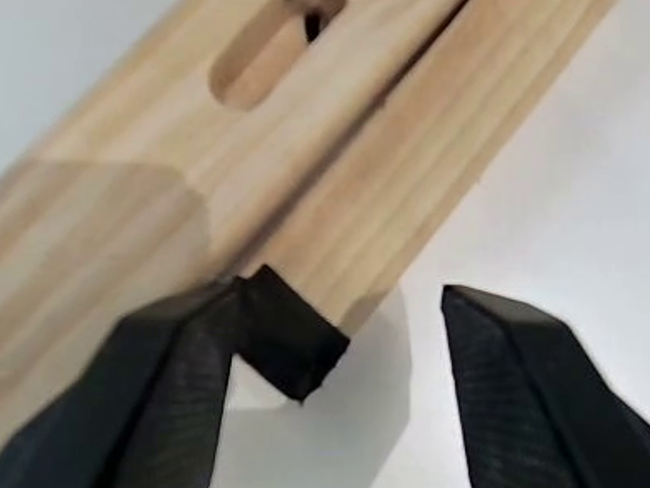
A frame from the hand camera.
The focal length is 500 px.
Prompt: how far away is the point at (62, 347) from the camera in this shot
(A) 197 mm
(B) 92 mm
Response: B

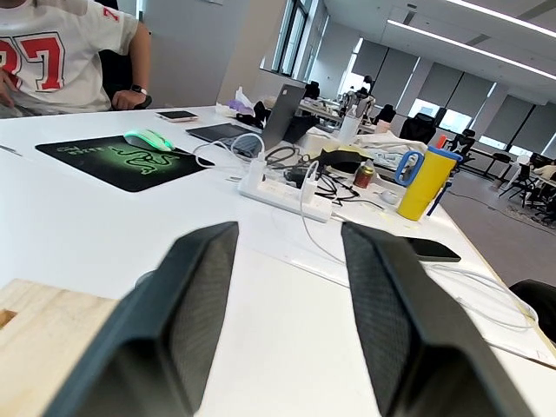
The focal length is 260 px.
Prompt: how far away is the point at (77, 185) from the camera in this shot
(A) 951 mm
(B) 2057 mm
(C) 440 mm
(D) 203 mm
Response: C

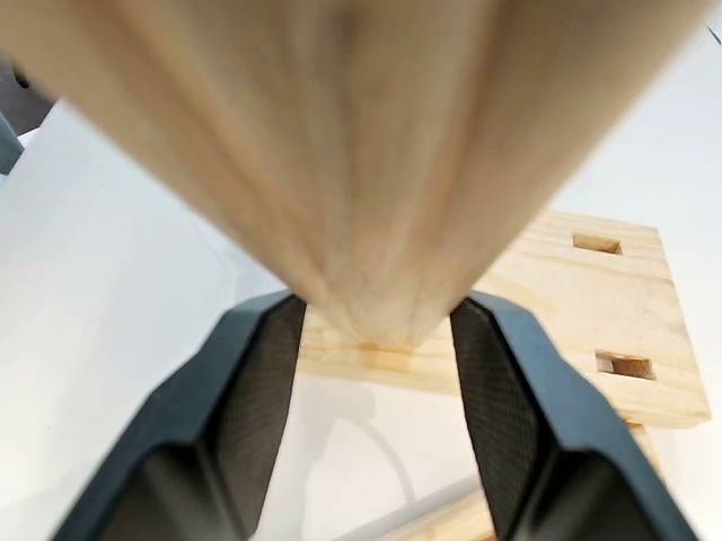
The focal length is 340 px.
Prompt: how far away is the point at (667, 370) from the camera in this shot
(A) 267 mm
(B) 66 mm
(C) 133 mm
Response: C

